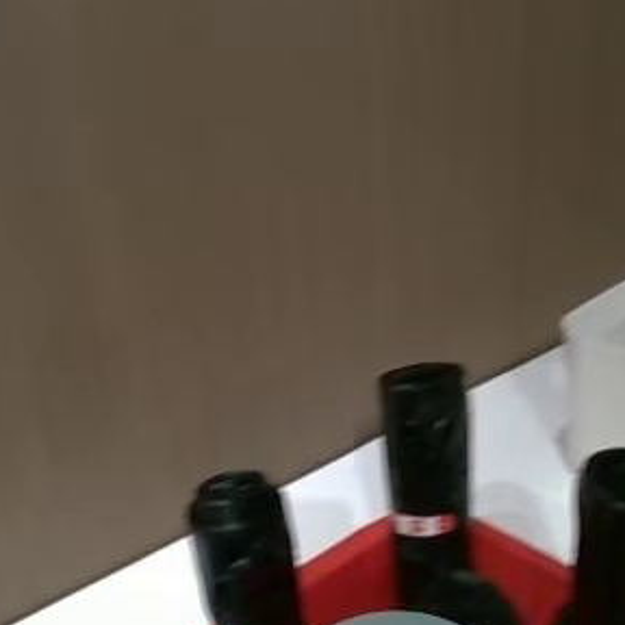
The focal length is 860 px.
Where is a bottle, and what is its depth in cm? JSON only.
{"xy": [246, 558], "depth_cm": 34.2}
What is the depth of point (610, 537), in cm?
32.9
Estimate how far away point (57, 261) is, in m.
0.469
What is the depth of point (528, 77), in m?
0.663
